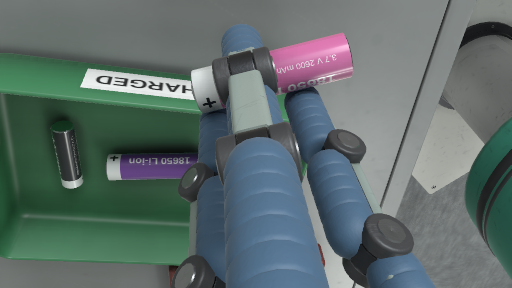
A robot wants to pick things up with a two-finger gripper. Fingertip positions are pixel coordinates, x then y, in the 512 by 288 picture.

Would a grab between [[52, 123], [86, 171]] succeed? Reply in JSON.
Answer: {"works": false, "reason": "too_narrow"}

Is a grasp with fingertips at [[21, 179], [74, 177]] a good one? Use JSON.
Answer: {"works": false, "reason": "finger_hits_object"}

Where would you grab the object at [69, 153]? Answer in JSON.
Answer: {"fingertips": [[42, 150], [98, 151]]}

